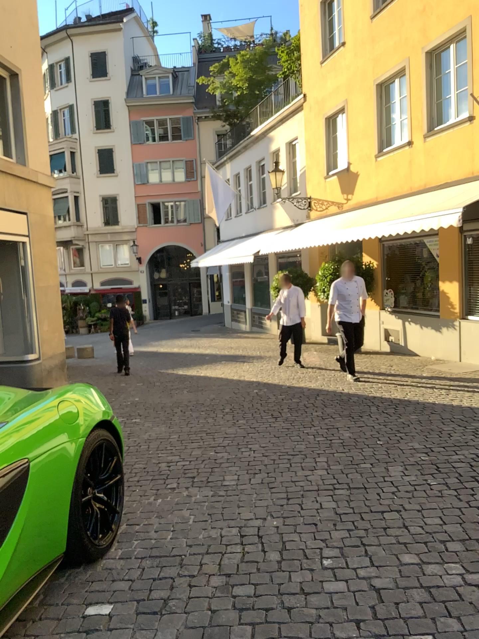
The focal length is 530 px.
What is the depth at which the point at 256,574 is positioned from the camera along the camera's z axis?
8.33ft

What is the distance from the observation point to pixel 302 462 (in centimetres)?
422

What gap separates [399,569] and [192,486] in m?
1.74

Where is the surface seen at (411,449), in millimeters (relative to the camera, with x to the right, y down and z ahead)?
(1374, 1085, 4215)

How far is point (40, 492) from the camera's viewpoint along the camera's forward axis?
2.34m

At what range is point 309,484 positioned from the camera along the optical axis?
3.72 meters

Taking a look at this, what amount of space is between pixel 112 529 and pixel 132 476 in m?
1.14

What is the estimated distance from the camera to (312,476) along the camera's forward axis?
3.86 meters

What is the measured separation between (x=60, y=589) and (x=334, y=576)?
1.31 m

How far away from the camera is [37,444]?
2348 millimetres

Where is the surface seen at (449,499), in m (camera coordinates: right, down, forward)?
(1.29, 1.14, 3.25)

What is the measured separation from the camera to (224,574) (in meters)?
2.57

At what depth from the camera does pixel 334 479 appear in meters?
3.78

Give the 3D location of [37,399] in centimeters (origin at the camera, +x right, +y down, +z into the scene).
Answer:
(-101, 44, 267)

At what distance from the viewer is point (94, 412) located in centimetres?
271
